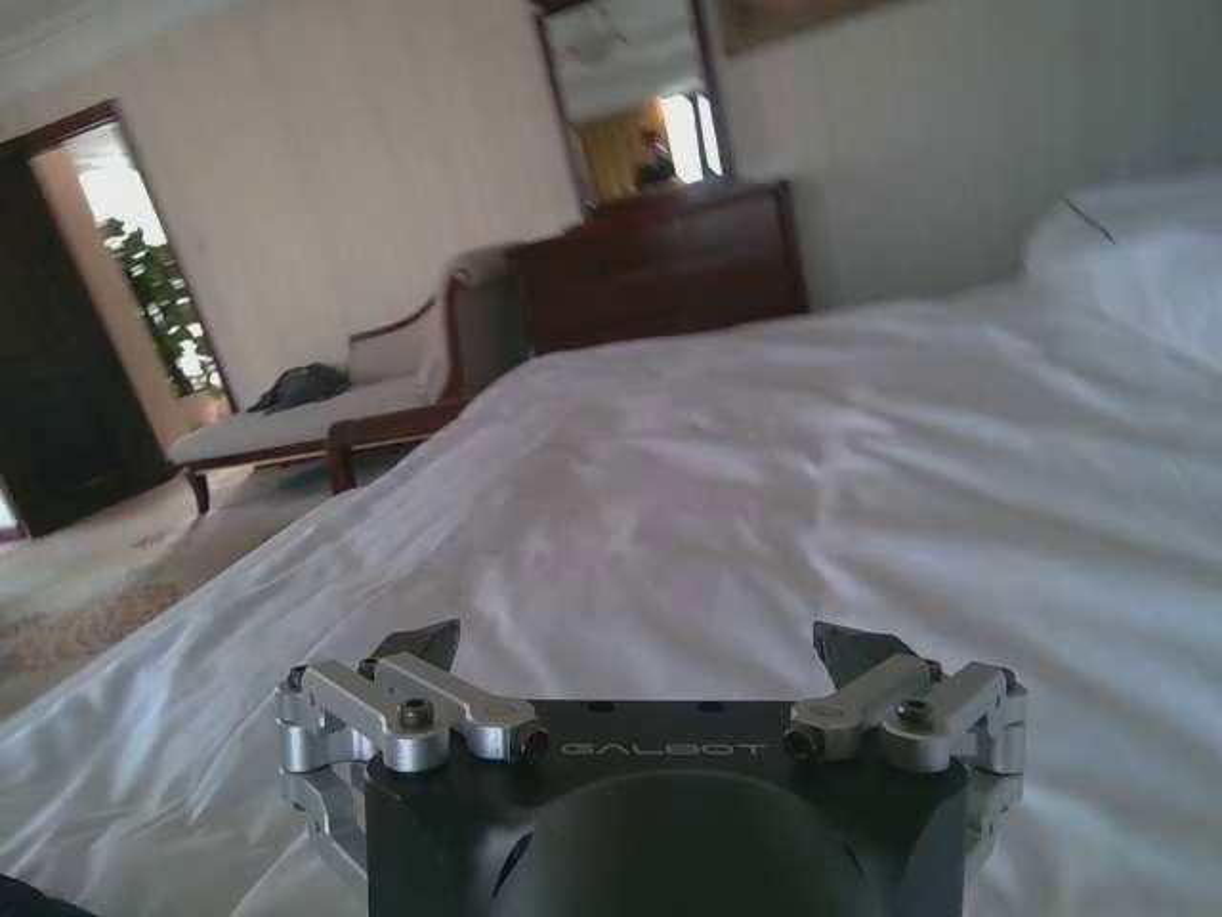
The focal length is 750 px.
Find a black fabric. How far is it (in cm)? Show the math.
Position in the image: (308, 383)
Edge pixels: (263, 395), (344, 375)
Span in pixels = sqrt((344 - 263)^2 + (395 - 375)^2) = 83 px
Physical span ≈ 42.0 cm
Distance = focal length * physical span / span in pixels = 750 * 42.0 / 83 = 379.5 cm
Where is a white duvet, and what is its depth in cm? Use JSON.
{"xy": [978, 476], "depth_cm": 60.2}
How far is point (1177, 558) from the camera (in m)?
0.445
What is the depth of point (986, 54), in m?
2.813
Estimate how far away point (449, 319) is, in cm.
299.5
